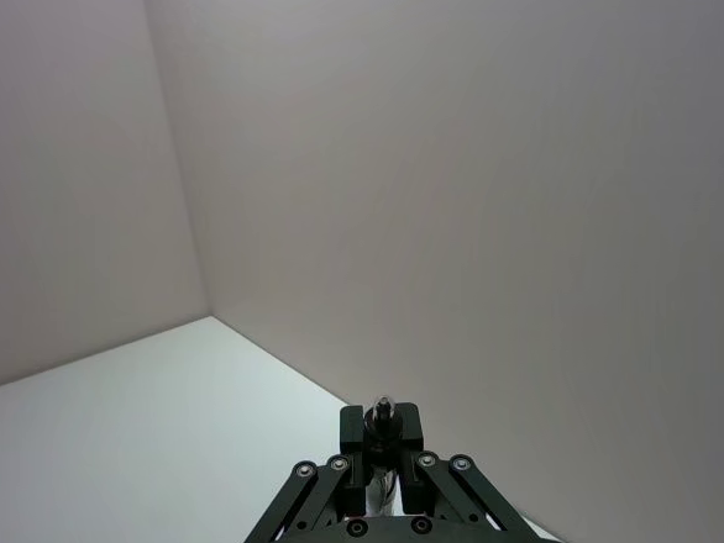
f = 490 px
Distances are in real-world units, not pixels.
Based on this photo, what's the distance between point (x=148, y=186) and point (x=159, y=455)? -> Measured in 3D, the distance from point (x=148, y=186) to point (x=159, y=455) is 0.447 metres.
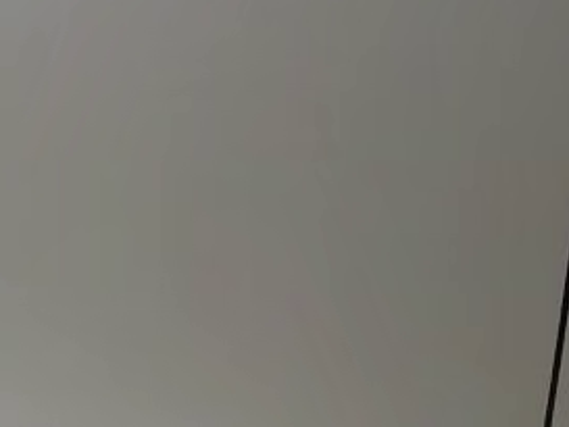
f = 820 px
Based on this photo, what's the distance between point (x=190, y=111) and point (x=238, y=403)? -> Measured in 3D, the distance from point (x=190, y=111) to point (x=238, y=403) is 0.201 metres.
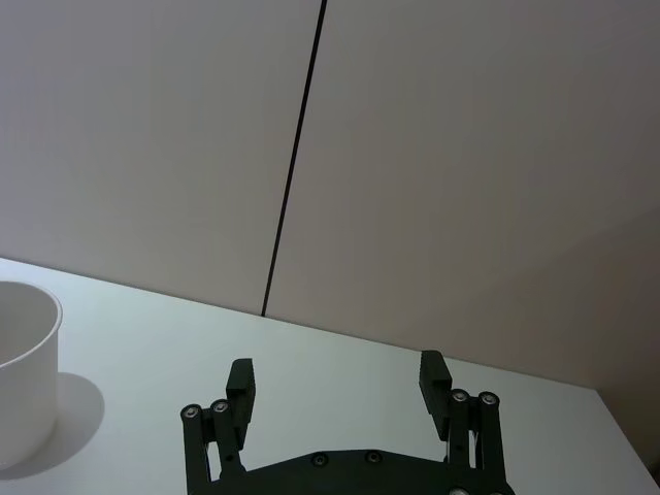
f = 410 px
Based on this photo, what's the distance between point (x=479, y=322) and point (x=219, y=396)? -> Measured in 3D, the distance from point (x=479, y=322) to point (x=219, y=396) is 0.288 metres.
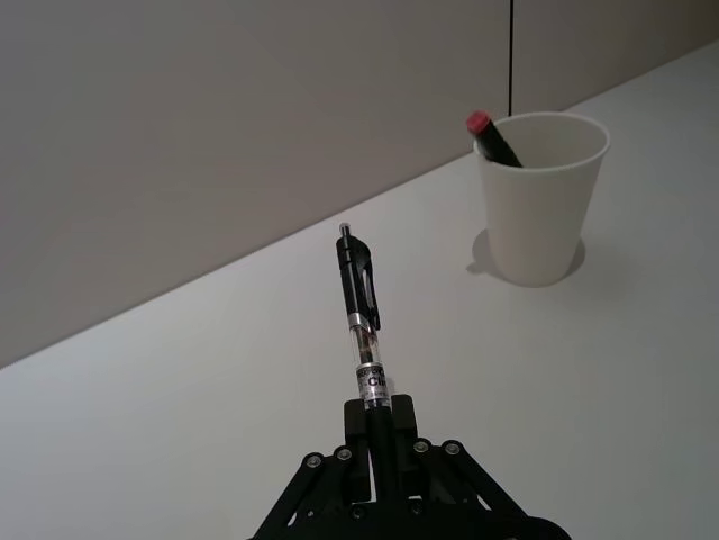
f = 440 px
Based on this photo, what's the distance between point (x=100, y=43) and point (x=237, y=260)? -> Measured in 3D, the distance from point (x=100, y=43) to point (x=237, y=260) is 0.219 metres.
